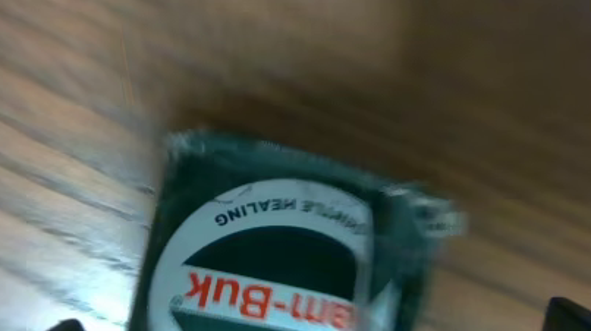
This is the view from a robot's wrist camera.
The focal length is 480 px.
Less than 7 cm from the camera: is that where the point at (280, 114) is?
No
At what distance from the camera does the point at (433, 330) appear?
12.9 cm
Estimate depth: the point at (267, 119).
12.3 cm
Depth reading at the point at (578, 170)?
12.8 cm
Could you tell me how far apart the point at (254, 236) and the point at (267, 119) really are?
3.7 cm
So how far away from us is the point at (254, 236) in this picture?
9.8 cm
